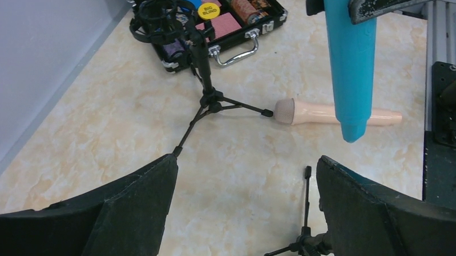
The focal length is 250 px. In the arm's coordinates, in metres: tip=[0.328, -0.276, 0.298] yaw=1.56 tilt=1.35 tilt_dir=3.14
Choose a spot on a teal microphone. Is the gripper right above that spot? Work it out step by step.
Teal microphone: at (351, 37)
Spot straight below the gripper: (251, 221)
Gap right in the image ≈ 0.074 m
Gap up in the image ≈ 0.084 m
Image right, in the arm's axes = (cos(yaw), sin(yaw)) = (cos(1.56), sin(1.56)) = (0.011, 1.000)
Image up, in the arm's axes = (-sin(yaw), cos(yaw)) = (-1.000, 0.011)
Move = gap right × image right + gap up × image up = 0.074 × (0.011, 1.000) + 0.084 × (-1.000, 0.011) = (-0.083, 0.075) m
New position = tip + move = (0.328, -0.276) + (-0.083, 0.075) = (0.245, -0.201) m
Length of the move = √((-0.083)² + 0.075²) = 0.112 m
Lined up (within 0.02 m)? 0.112 ≥ 0.02, so no
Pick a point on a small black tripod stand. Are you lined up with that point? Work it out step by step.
Small black tripod stand: at (311, 246)
Spot straight below the gripper: (251, 221)
Gap right in the image ≈ 0.064 m
Gap up in the image ≈ -0.041 m
Image right, in the arm's axes = (cos(yaw), sin(yaw)) = (cos(1.56), sin(1.56)) = (0.011, 1.000)
Image up, in the arm's axes = (-sin(yaw), cos(yaw)) = (-1.000, 0.011)
Move = gap right × image right + gap up × image up = 0.064 × (0.011, 1.000) + (-0.041) × (-1.000, 0.011) = (0.042, 0.064) m
New position = tip + move = (0.328, -0.276) + (0.042, 0.064) = (0.370, -0.212) m
Length of the move = √(0.042² + 0.064²) = 0.077 m
Lined up (within 0.02 m)? 0.077 ≥ 0.02, so no
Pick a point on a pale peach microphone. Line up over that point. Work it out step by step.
Pale peach microphone: at (294, 112)
Spot straight below the gripper: (251, 221)
Gap right in the image ≈ 0.078 m
Gap up in the image ≈ 0.176 m
Image right, in the arm's axes = (cos(yaw), sin(yaw)) = (cos(1.56), sin(1.56)) = (0.011, 1.000)
Image up, in the arm's axes = (-sin(yaw), cos(yaw)) = (-1.000, 0.011)
Move = gap right × image right + gap up × image up = 0.078 × (0.011, 1.000) + 0.176 × (-1.000, 0.011) = (-0.175, 0.080) m
New position = tip + move = (0.328, -0.276) + (-0.175, 0.080) = (0.153, -0.196) m
Length of the move = √((-0.175)² + 0.080²) = 0.192 m
Lined up before moving (within 0.02 m)? 0.192 ≥ 0.02, so no
